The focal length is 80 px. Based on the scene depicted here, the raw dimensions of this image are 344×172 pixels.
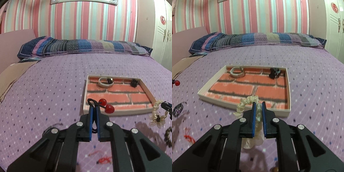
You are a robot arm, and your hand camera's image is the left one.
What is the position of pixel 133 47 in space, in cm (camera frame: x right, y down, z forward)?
(78.1, -66.1, 109.4)

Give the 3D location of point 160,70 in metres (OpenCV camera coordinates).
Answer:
(0.865, -0.192, 0.649)

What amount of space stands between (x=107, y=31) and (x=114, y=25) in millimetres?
237

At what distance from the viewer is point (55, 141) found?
50 mm

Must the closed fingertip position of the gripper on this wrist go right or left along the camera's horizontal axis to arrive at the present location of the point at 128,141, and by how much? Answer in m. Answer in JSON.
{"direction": "right", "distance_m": 0.024}

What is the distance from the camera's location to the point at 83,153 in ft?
0.557

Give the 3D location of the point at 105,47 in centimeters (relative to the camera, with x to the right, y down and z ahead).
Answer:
(25.0, -52.6, 99.9)

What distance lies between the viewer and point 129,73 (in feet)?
1.787

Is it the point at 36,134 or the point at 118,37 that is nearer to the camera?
the point at 36,134

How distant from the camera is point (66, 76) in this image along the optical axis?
1.707ft

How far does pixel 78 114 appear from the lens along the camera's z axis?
28.4cm

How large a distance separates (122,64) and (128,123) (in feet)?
1.939

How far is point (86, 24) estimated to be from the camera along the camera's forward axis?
128.3 cm

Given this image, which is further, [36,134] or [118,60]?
[118,60]

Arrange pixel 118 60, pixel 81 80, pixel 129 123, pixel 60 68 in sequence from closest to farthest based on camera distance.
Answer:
1. pixel 129 123
2. pixel 81 80
3. pixel 60 68
4. pixel 118 60

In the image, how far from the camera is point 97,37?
1457mm

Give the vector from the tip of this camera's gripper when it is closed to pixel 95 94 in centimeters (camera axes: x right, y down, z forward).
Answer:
(3.1, 0.2, 24.5)

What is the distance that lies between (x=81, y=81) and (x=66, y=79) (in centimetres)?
9.8

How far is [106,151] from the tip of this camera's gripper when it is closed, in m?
0.158

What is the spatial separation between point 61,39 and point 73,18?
491 mm

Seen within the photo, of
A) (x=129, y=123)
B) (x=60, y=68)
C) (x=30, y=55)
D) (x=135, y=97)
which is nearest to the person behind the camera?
(x=129, y=123)

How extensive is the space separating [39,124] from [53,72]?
0.403 meters

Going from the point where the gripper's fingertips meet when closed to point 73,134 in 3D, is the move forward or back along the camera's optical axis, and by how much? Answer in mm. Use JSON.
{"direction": "back", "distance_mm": 71}

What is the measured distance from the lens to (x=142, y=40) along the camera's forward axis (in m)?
1.202

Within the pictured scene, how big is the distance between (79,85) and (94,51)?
72.3 cm

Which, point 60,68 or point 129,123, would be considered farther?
point 60,68

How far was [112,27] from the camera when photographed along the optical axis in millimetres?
1323
